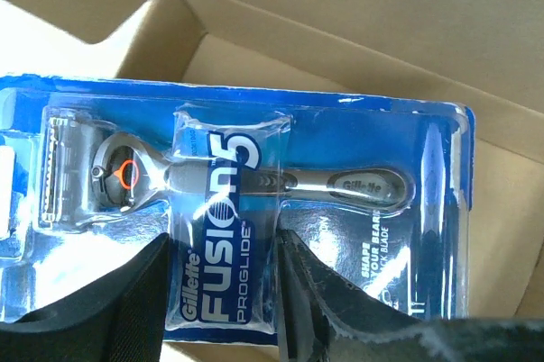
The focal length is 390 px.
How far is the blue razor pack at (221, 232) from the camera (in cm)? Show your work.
Physical span ≈ 8.8 cm
Edge pixels: (215, 341), (231, 88)
Span in the image = √((231 − 215)² + (341 − 88)²) = 254 px
Depth = focal length × physical span / span in the image = 390 × 8.8 / 254 = 13.5 cm
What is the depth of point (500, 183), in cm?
23.0
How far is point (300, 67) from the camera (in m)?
0.254
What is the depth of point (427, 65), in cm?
18.1
